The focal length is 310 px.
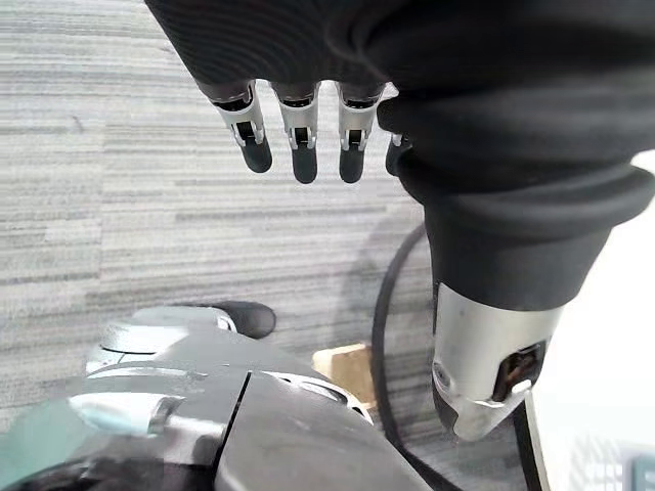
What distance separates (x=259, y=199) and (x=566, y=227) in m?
0.567

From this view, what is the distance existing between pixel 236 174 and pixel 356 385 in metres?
0.442

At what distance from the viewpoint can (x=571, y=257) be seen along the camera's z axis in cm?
6.3

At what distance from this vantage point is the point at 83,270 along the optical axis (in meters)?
0.498

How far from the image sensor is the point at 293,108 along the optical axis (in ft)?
0.494

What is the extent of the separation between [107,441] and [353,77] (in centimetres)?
14.6

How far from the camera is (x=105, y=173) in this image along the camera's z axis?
53.9cm

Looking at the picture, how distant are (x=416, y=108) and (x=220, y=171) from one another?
0.586 meters

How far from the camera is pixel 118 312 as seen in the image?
0.492 meters

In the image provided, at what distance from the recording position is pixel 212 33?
75mm

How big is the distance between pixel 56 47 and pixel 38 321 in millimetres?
503

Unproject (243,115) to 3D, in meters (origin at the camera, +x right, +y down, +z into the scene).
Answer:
(-0.043, -0.064, 0.142)

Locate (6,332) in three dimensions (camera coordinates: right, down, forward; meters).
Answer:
(-0.493, 0.116, 0.457)

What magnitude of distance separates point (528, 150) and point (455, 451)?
637mm

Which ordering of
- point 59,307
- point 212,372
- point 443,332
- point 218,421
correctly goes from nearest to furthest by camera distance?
point 443,332
point 218,421
point 212,372
point 59,307

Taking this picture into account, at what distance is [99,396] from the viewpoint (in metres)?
0.128

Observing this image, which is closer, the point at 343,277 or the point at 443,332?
the point at 443,332

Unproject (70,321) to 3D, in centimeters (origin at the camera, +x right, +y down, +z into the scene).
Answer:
(-41.0, 10.3, 47.8)

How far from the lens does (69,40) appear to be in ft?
1.892

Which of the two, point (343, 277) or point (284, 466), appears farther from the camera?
point (343, 277)

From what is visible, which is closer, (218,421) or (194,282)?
(218,421)

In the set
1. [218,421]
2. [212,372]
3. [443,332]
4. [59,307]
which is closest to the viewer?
[443,332]

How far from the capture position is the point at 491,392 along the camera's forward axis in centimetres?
8.8
